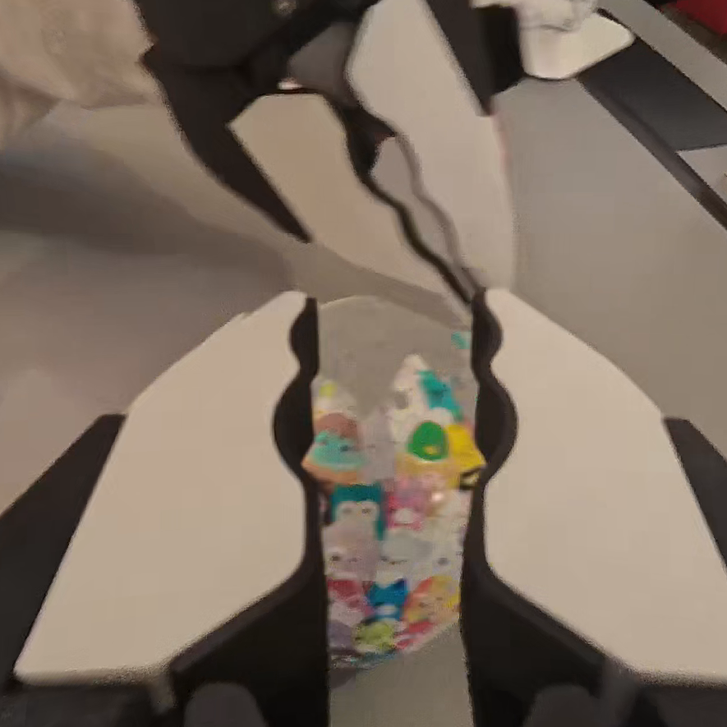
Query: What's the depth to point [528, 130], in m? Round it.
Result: 0.52 meters
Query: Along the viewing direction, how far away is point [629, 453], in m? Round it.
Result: 0.09 meters
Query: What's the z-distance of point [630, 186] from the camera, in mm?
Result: 485 millimeters
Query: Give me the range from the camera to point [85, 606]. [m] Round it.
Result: 0.07 meters
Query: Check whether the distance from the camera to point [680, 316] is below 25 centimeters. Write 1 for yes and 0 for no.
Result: 0
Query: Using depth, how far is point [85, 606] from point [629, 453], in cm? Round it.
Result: 7 centimeters
